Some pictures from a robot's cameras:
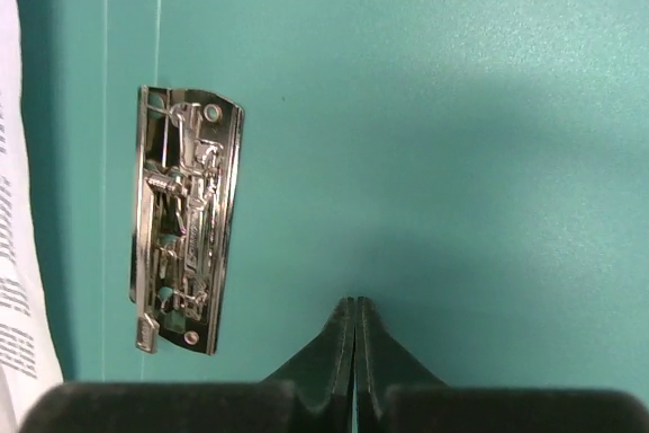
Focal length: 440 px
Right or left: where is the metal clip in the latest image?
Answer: Left
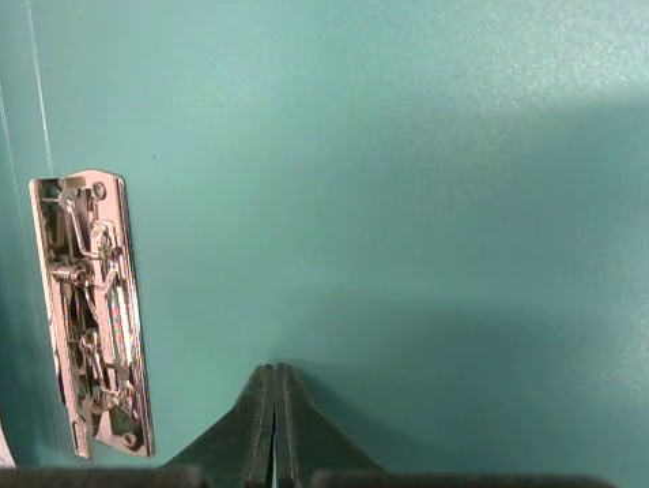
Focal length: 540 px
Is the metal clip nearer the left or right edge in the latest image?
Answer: Left
